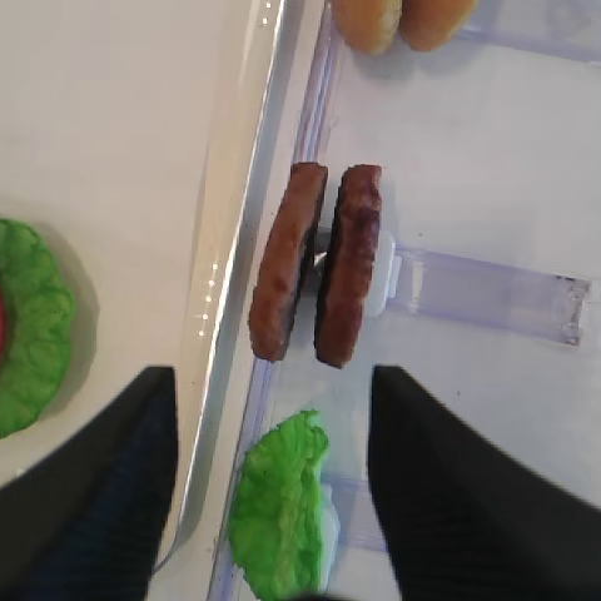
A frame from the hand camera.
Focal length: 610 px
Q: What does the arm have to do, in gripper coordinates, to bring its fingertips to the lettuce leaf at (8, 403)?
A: 13 cm to the left, 10 cm down and 16 cm forward
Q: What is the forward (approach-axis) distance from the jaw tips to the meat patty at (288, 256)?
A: approx. 11 cm
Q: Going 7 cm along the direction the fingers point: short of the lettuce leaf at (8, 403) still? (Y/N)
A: Y
